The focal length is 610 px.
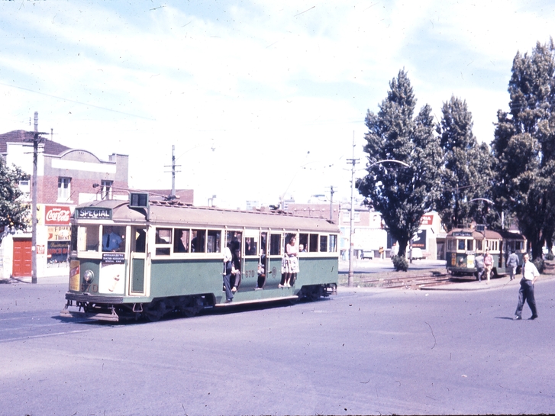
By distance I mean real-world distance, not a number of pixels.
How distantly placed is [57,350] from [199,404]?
15.5 feet

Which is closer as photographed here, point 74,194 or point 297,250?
point 297,250

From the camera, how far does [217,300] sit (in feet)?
58.1

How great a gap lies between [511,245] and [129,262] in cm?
3512

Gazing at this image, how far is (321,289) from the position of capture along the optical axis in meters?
23.3

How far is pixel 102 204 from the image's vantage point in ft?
52.1

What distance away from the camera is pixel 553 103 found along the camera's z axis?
43.6 m

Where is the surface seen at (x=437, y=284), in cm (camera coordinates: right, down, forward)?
(903, 430, 3456)

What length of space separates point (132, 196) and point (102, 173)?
87.4ft

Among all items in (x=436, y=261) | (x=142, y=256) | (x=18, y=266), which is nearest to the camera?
(x=142, y=256)

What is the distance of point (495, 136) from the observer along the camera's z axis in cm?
4533

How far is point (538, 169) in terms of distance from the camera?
42.4 meters

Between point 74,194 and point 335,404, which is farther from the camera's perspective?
point 74,194

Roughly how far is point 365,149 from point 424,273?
9735 millimetres

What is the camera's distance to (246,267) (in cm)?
1853

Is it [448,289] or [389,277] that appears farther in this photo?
[389,277]

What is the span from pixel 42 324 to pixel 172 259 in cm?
350

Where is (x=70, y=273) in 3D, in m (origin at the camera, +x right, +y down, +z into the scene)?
(-5.36, 1.70, 15.89)

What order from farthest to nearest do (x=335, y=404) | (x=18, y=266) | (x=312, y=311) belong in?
(x=18, y=266), (x=312, y=311), (x=335, y=404)

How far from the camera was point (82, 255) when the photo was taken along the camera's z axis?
15.6 metres

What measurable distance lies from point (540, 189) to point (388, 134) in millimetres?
11027

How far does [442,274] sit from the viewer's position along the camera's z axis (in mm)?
43242

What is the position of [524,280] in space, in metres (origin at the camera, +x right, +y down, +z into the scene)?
(6.86, 2.01, 17.00)
